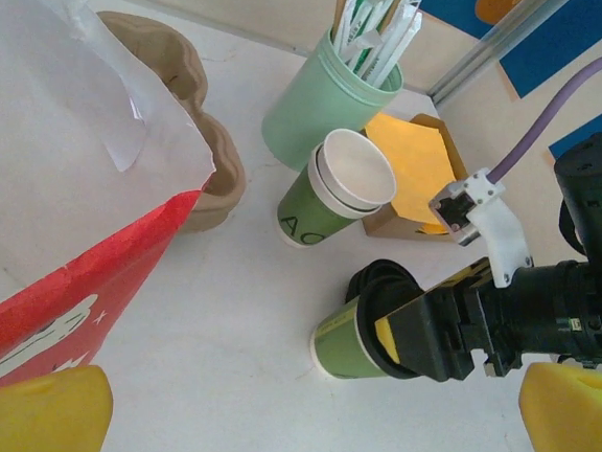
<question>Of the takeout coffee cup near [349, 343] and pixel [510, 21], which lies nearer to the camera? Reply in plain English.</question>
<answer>The nearer one is the takeout coffee cup near [349, 343].</answer>
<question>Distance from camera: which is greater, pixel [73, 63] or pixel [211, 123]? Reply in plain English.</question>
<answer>Pixel [211, 123], by depth.</answer>
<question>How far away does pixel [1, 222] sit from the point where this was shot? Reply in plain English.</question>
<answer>That's 0.272 metres.</answer>
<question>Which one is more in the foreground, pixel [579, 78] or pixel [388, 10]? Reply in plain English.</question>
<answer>That's pixel [579, 78].</answer>
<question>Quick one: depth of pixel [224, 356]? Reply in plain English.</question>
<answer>The camera is 0.373 metres from pixel [224, 356].</answer>
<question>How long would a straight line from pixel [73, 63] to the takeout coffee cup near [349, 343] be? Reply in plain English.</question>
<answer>Estimated: 0.287 metres.</answer>
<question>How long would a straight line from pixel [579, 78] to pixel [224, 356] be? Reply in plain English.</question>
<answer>Approximately 0.338 metres.</answer>
